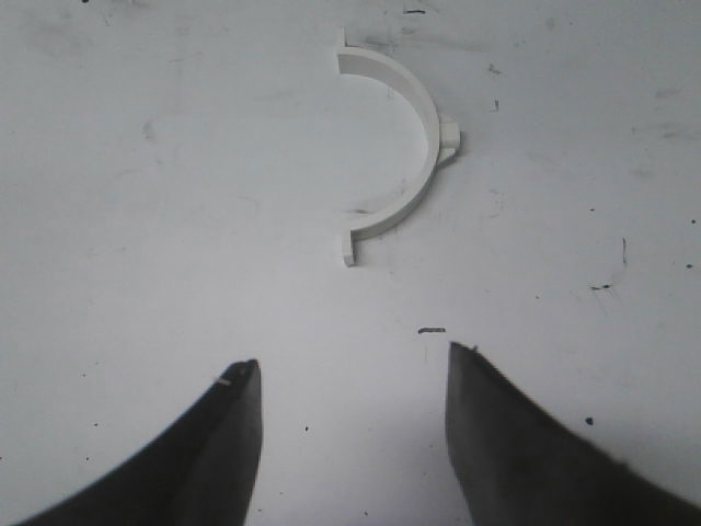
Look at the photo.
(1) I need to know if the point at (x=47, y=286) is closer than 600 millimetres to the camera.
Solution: Yes.
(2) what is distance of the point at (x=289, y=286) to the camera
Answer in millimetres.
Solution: 317 millimetres.
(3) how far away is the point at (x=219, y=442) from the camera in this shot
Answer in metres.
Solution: 0.083 metres.
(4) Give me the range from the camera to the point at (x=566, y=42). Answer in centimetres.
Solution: 35.0 centimetres.
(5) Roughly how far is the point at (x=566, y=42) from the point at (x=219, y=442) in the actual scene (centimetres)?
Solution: 35.1 centimetres.
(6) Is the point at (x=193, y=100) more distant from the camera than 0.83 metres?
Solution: No.
